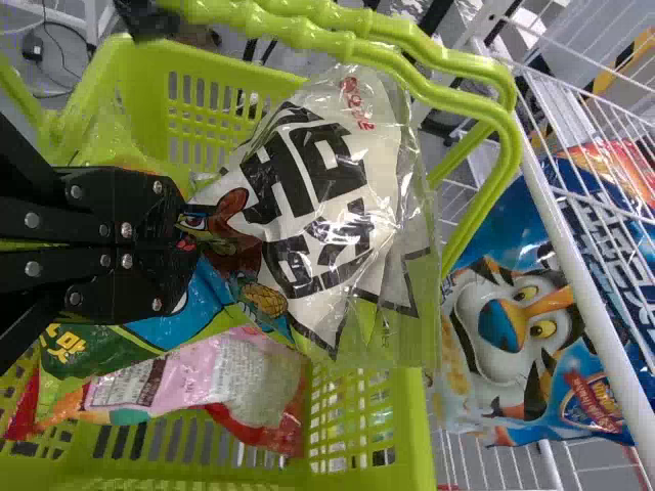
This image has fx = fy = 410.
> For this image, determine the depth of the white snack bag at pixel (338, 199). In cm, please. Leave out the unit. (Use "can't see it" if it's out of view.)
15.5
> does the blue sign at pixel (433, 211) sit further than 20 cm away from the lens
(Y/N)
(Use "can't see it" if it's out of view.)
can't see it
